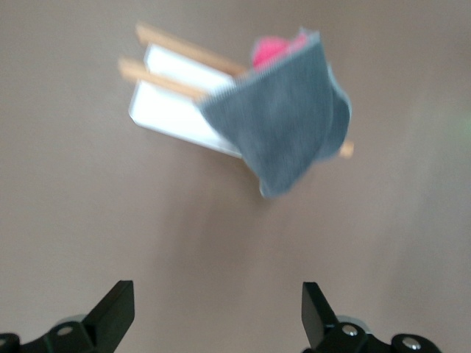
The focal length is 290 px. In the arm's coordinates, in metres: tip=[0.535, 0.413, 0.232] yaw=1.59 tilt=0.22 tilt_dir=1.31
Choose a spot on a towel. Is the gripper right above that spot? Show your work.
Towel: at (285, 114)
Spot straight below the gripper: (193, 201)
Error right in the image ~ 0.076 m
Error up in the image ~ 0.106 m
Image right, in the arm's axes = (cos(yaw), sin(yaw)) = (cos(1.59), sin(1.59)) = (-0.019, 1.000)
Image up, in the arm's axes = (-sin(yaw), cos(yaw)) = (-1.000, -0.019)
Move = error right * image right + error up * image up = 0.076 * (-0.019, 1.000) + 0.106 * (-1.000, -0.019) = (-0.107, 0.074) m
Goal = tip + move = (0.535, 0.413) + (-0.107, 0.074) = (0.428, 0.487) m
Distance to move = sqrt((-0.107)**2 + 0.074**2) = 0.130 m
Lined up (within 0.02 m)? 0.130 >= 0.02, so no
